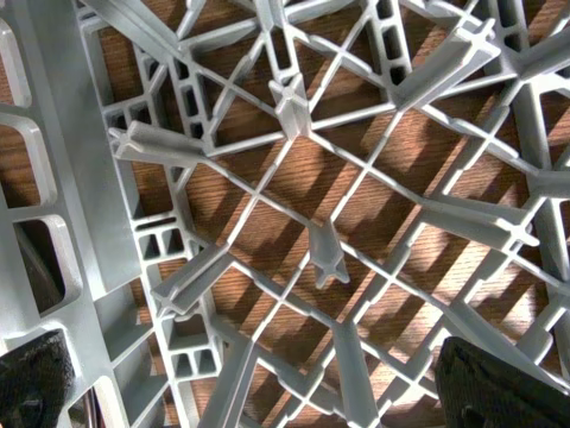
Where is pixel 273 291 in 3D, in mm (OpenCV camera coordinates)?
(-6, 38, 189)

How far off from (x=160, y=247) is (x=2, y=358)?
0.13 m

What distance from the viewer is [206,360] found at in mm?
212

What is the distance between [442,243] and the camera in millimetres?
208

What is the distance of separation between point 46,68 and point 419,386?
0.739ft

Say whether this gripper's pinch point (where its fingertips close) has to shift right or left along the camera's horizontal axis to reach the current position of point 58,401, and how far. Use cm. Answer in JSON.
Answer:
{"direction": "left", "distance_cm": 4.5}

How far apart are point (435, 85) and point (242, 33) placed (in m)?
0.10

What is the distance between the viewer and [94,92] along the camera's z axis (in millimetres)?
193

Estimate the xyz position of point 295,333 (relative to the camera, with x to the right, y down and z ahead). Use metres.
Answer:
(0.005, 0.067, 0.218)

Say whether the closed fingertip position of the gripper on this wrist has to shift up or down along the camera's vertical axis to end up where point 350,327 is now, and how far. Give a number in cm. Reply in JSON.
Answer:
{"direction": "down", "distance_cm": 2.0}

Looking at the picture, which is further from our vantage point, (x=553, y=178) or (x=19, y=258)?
(x=553, y=178)

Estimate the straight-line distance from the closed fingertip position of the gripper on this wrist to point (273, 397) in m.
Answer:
0.15

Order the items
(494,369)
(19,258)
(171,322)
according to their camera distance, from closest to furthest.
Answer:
(494,369) → (19,258) → (171,322)

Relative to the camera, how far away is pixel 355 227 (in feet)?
0.69

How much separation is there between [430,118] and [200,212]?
0.13 m

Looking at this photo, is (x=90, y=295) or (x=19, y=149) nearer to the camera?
(x=90, y=295)

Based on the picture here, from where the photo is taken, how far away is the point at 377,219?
208 millimetres

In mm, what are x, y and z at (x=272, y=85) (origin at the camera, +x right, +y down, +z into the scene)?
(-4, -38, 113)

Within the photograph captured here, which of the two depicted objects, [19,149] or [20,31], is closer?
[20,31]

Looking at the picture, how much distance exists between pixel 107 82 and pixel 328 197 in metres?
0.14

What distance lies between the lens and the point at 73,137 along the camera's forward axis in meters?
0.17

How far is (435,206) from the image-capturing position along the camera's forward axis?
0.565ft

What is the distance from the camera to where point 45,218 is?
14.5cm

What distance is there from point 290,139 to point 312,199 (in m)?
0.04

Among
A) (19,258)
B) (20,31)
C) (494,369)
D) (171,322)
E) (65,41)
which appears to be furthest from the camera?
(171,322)

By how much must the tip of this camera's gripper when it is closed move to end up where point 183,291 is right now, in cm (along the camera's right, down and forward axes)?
(-2.6, -0.8, 3.6)

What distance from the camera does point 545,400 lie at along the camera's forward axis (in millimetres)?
68
